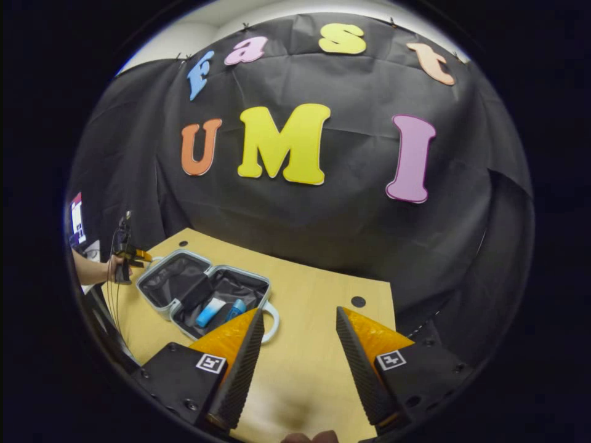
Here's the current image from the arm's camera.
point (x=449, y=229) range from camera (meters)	0.647
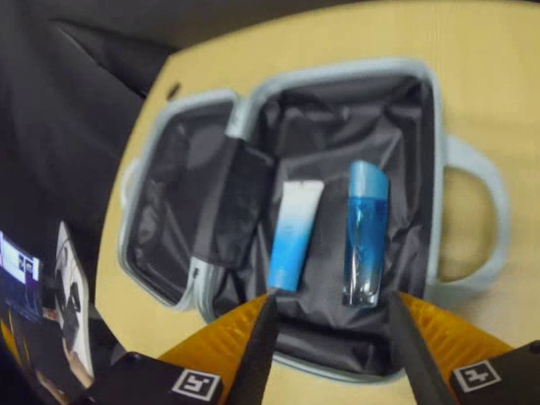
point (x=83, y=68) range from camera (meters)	0.617
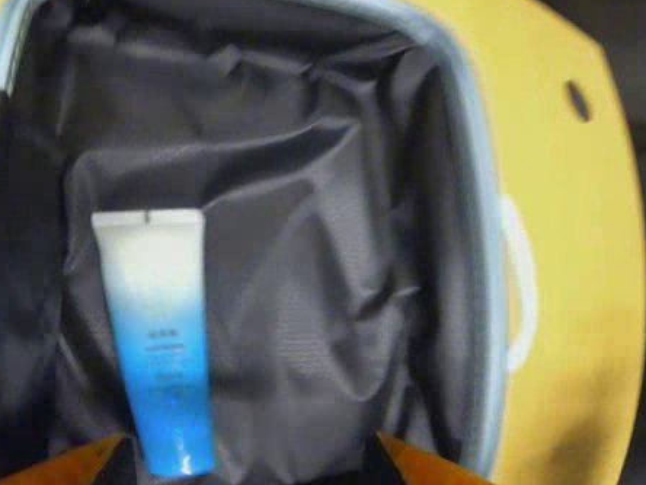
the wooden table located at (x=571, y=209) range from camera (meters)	0.398
